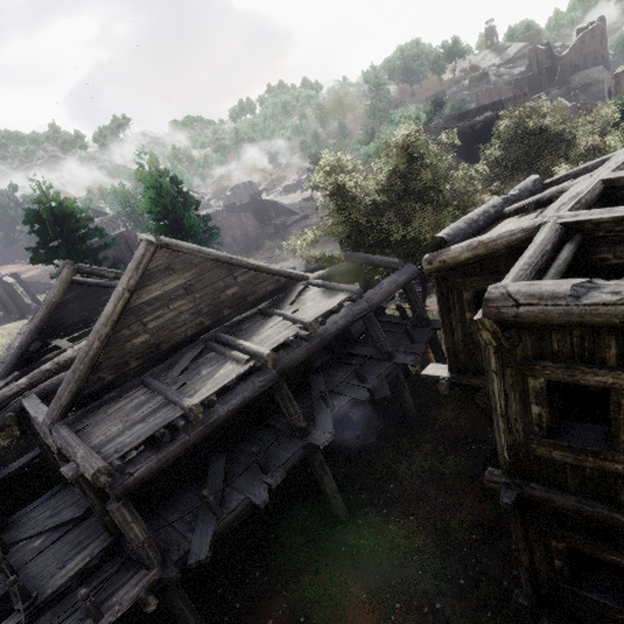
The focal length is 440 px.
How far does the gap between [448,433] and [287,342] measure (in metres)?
6.57

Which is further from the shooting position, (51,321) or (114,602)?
(51,321)

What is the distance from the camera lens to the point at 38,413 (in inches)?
491

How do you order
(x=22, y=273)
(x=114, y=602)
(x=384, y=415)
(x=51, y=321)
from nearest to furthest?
(x=114, y=602) < (x=384, y=415) < (x=51, y=321) < (x=22, y=273)

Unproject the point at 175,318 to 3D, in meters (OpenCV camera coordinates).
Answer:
(-3.77, 0.23, 12.56)

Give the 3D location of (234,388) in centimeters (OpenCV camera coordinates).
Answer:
(-192, 194, 1104)

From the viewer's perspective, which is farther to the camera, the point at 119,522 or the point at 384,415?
the point at 384,415

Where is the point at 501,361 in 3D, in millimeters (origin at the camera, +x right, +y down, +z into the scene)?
(2480, 648, 5490)

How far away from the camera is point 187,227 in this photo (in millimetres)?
29792

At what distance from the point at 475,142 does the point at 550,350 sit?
3689 centimetres

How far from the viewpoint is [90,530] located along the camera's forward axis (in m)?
11.7

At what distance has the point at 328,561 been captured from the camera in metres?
11.8

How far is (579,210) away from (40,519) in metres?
15.8

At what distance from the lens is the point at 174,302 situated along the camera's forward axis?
1253 centimetres

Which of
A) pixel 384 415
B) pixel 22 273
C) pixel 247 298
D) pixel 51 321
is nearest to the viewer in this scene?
pixel 247 298

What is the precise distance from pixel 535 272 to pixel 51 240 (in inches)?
1448

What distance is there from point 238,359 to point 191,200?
2263 cm

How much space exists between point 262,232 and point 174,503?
51.2 m

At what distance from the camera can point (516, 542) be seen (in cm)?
655

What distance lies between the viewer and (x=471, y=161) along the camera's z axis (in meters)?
37.9

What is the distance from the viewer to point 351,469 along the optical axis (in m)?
14.3

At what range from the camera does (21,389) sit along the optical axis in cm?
1443

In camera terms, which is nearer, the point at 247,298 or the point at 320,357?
the point at 247,298
